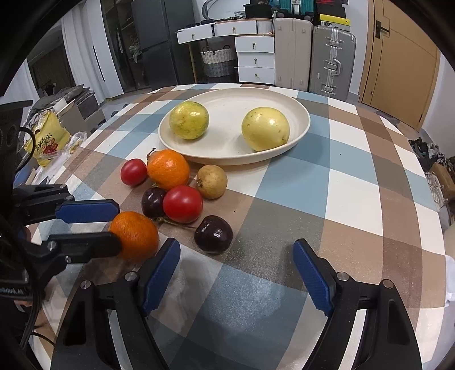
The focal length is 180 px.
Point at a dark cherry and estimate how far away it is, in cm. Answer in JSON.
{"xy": [213, 233], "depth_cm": 11.5}
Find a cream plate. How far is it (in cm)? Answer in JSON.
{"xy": [233, 96], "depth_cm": 26.8}
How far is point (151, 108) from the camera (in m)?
0.322
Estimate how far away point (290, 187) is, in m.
0.159
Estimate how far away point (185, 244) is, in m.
0.133
